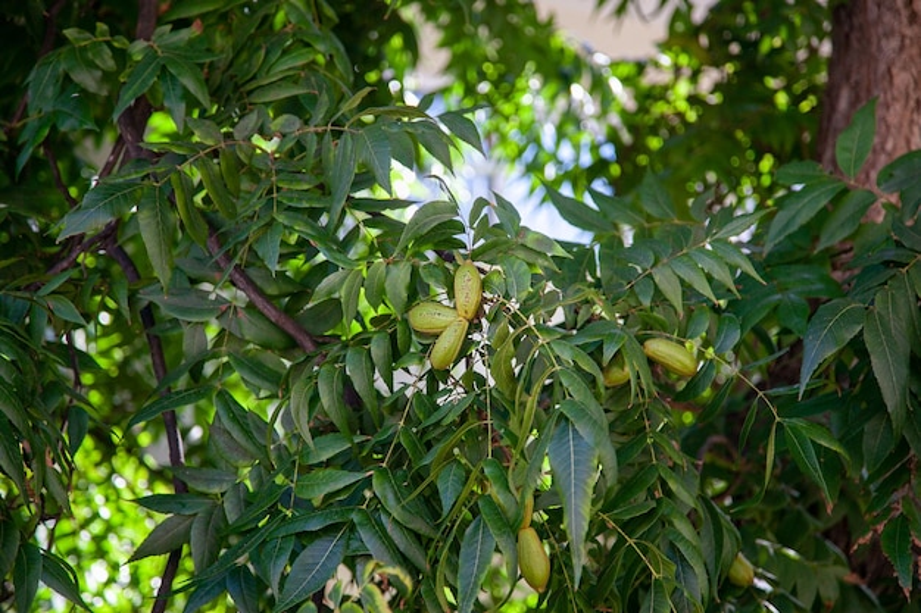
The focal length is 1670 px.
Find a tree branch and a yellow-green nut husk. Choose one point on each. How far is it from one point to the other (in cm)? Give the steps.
Tree branch: pixel (259, 297), depth ≈ 139.7 cm
Yellow-green nut husk: pixel (533, 559), depth ≈ 115.1 cm
Offset in the image plane ≈ 28.5 cm
Depth offset = 139.7 − 115.1 = 24.6 cm
Distance = √(offset in the image plane² + depth offset²) = √(28.5² + 24.6²) = 37.6 cm
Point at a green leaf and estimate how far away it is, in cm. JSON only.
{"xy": [574, 487], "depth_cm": 106.3}
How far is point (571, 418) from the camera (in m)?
1.093
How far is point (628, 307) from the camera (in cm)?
138.3
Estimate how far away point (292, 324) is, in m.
1.397
